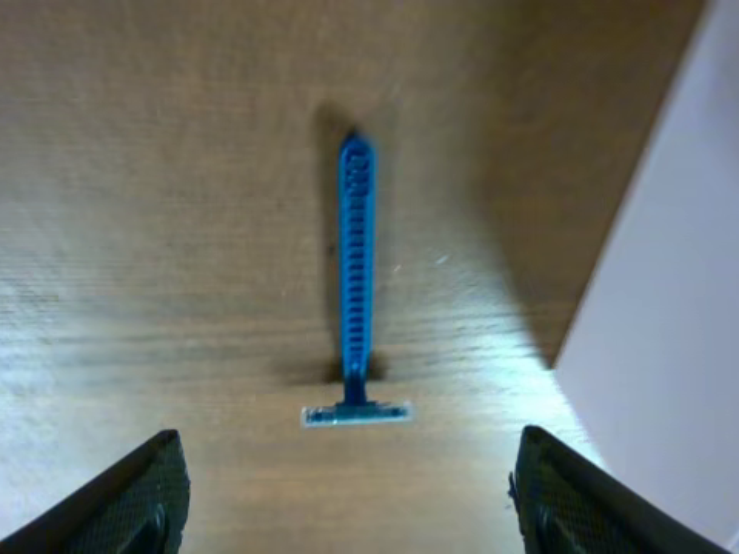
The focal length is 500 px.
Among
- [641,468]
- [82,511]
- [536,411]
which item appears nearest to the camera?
[82,511]

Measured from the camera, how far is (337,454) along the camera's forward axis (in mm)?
232

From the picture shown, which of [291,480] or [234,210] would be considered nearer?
[234,210]

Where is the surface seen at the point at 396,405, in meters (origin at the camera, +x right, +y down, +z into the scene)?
(0.011, 0.051, 0.198)

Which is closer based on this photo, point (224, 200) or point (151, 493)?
point (151, 493)

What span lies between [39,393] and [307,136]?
150mm

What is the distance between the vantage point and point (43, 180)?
6.02 inches

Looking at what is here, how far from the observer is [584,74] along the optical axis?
0.15 m

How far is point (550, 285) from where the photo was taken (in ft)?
0.64

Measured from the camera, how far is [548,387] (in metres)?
0.22

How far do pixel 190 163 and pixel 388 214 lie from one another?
0.07m

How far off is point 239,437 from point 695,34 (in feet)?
0.73

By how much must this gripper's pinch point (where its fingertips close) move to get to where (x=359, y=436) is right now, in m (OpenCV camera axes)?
(-0.001, 0.039, 0.132)

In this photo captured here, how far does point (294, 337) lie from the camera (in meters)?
0.20

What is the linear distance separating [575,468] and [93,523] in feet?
0.22

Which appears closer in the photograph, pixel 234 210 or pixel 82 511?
pixel 82 511

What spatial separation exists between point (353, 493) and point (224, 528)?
70 mm

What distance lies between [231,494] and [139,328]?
0.10 m

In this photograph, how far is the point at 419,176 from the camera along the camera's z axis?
0.546ft

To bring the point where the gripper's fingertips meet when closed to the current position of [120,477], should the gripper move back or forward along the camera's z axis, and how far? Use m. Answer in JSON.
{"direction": "back", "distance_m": 0.023}

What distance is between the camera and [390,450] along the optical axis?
0.769 feet

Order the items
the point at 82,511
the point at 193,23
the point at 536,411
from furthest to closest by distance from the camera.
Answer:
the point at 536,411 > the point at 193,23 > the point at 82,511

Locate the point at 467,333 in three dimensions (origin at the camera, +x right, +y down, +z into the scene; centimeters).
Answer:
(3.9, 2.3, 20.3)

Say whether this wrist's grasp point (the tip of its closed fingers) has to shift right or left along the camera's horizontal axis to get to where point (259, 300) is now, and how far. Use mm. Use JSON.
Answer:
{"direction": "left", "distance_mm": 37}

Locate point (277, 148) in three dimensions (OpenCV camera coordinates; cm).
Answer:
(-2.9, -4.0, 15.6)

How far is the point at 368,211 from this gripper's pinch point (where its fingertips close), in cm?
8.5

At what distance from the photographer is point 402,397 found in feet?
0.71
